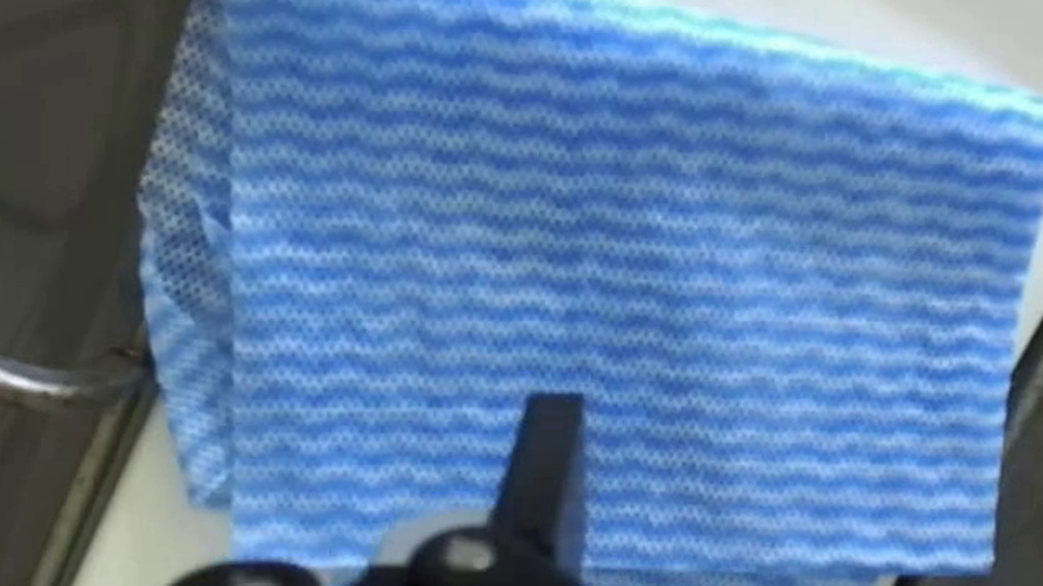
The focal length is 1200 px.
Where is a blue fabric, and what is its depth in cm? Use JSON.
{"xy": [623, 259], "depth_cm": 24.8}
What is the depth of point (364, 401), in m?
0.245
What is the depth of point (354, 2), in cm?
22.1
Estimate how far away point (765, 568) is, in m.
0.273
